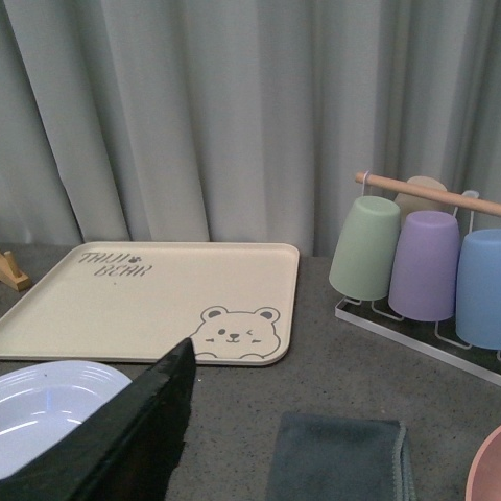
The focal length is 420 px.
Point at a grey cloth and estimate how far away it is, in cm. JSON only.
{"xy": [338, 459], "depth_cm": 36.3}
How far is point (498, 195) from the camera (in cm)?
63.5
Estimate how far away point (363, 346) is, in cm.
50.0
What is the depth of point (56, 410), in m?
0.41
